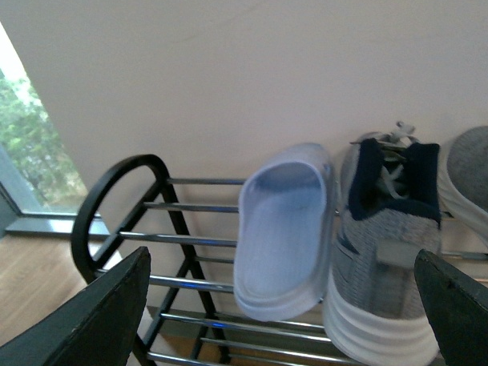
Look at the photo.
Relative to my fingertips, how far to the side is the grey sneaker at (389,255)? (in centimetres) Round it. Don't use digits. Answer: Right: six centimetres.
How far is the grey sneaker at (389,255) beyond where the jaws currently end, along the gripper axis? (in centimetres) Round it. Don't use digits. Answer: Five centimetres.
